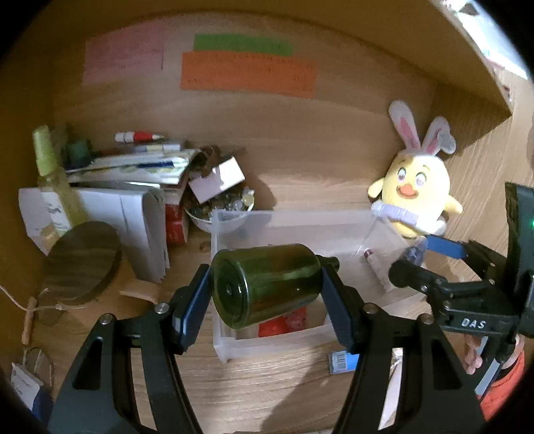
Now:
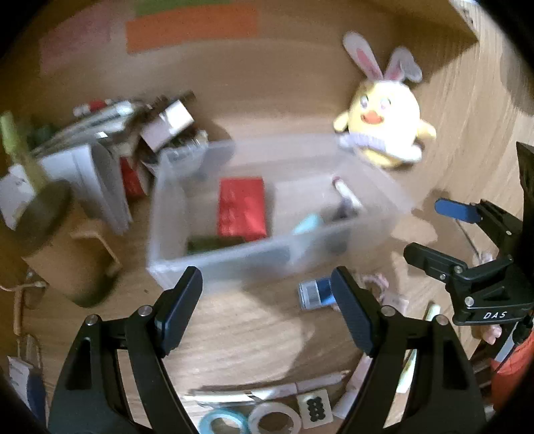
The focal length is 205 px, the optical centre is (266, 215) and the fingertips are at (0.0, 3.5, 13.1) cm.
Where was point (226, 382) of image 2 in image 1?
[258, 429]
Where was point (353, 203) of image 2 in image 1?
[382, 277]
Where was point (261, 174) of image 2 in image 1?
[302, 241]
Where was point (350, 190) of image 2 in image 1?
[380, 264]
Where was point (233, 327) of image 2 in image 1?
[269, 384]
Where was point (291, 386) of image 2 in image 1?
[316, 433]
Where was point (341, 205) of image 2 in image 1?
[372, 280]
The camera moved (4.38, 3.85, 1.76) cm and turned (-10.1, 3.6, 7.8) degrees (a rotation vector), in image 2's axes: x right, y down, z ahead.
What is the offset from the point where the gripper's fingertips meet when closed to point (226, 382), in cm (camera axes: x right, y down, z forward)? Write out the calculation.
Same point in image 1: (258, 429)
Lens distortion: too large to triangulate
Depth by eye ≈ 12.7 cm
Right of the camera ≈ -3.4 cm
Down from the camera ≈ 14.0 cm
Offset = (right, down, depth) - fingertips = (-3.4, 14.0, 12.7) - (0.0, 3.5, 13.1) = (-3.4, 10.5, -0.4) cm
If I closed now, would that point be between the fingertips? no
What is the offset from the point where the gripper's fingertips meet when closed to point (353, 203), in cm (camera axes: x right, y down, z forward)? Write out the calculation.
Same point in image 1: (382, 277)
Lens distortion: too large to triangulate
Depth by eye ≈ 26.7 cm
Right of the camera ≈ 12.0 cm
Down from the camera ≈ -1.7 cm
Offset = (right, down, depth) - fingertips = (12.0, -1.7, 26.7) - (0.0, 3.5, 13.1) = (12.0, -5.2, 13.6) cm
If I closed now, would that point be between the fingertips? no
